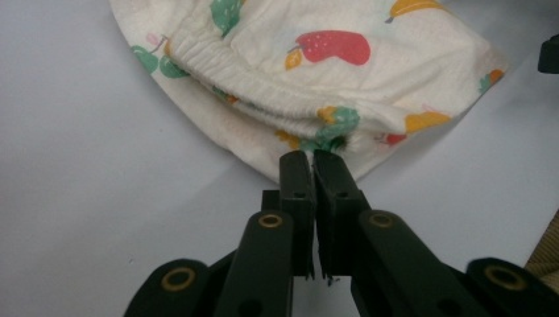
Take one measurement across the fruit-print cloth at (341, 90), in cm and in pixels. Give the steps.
True span: about 14.8 cm
Opposite edges: (165, 90), (485, 90)
Apparent span = 485 - 165 = 320 px
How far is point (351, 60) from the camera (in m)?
0.12
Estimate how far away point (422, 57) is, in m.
0.12
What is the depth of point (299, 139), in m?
0.10
